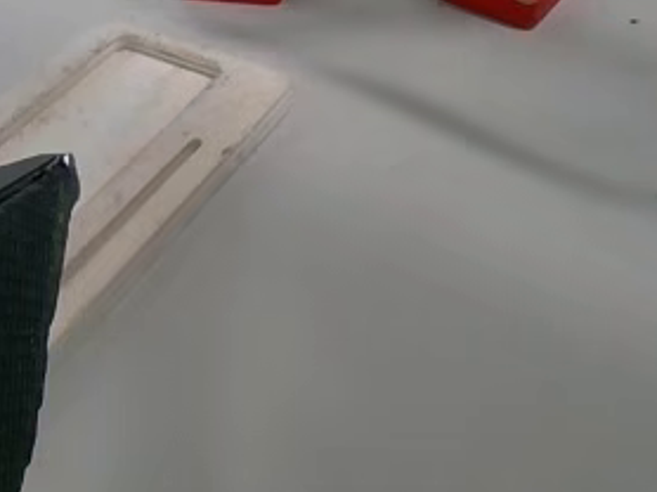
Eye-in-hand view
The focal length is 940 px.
Query: Need to know the nearer one: the spot at (x=48, y=299) or the spot at (x=176, y=27). Reply in plain English.
Result: I'd say the spot at (x=48, y=299).
Query: how far is the spot at (x=176, y=27) from the spot at (x=145, y=22) in real life
Reply in plain English.
Result: Just about 0.009 meters.
Query: The spot at (x=381, y=301) is how far from the camera? Reply in plain English.
Result: Roughly 0.186 meters from the viewpoint.
Query: In terms of distance from the camera, by what margin does the spot at (x=551, y=124) exceed the spot at (x=230, y=292)? Reply in plain English.
Result: Depth difference is 0.037 meters.
Query: If I'm looking through this camera, how far away is the spot at (x=478, y=1)? Reply in plain English.
Result: Estimated at 0.253 meters.
